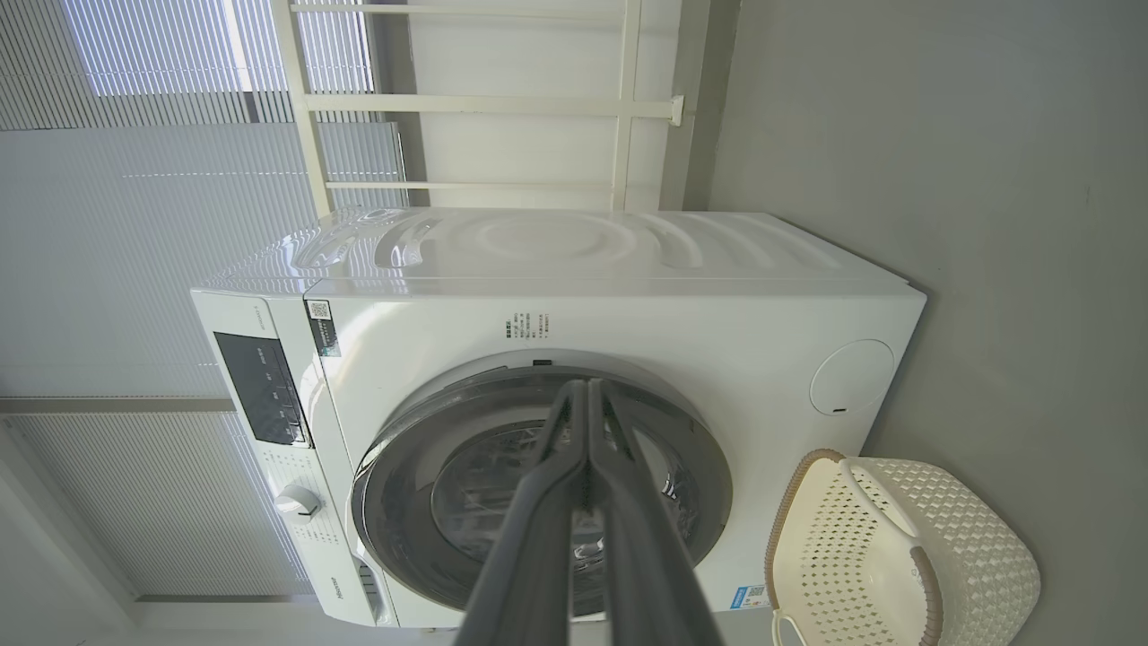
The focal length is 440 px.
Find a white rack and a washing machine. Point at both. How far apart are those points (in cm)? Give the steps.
White rack: pixel (623, 109), depth ≈ 102.9 cm
Washing machine: pixel (404, 328), depth ≈ 43.1 cm
Gap in the image plane ≈ 58.1 cm
Depth gap = 102.9 − 43.1 = 59.8 cm
Straight-line distance = √(gap in the image plane² + depth gap²) = √(58.1² + 59.8²) = 83.4 cm
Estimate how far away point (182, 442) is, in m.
1.525
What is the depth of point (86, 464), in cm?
154.2
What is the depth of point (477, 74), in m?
1.009
